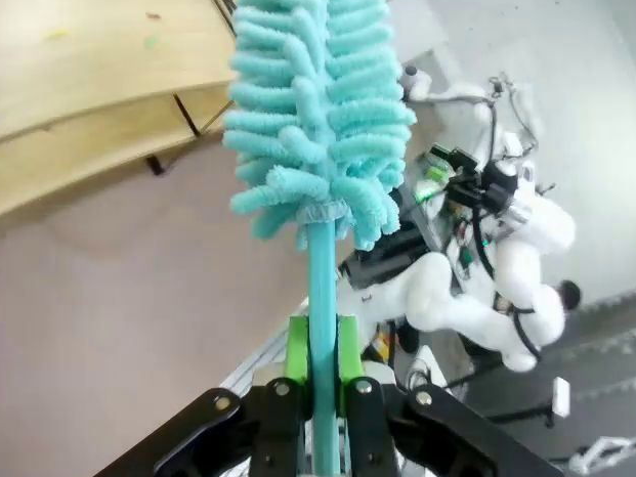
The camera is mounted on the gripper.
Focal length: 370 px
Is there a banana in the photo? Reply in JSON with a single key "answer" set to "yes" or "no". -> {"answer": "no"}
Between the surface at (163, 134) and the teal fluffy duster at (318, 107), how far is it? -> The surface at (163, 134) lies at a distance from the teal fluffy duster at (318, 107) of about 53.8 cm.
Estimate the distance that separates the surface at (418, 39) and the surface at (539, 88). -> Going straight from the surface at (418, 39) to the surface at (539, 88) covers 145.1 cm.
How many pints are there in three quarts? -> There are six pints in three quarts.
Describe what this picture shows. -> A gripper with black and green parts holds a fluffy turquoise duster upright, with a wooden surface on the left and a white robot arm on the right.
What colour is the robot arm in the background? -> The robot arm in the background is white.
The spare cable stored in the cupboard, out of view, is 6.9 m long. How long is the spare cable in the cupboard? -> The spare cable is 6.9 m long.
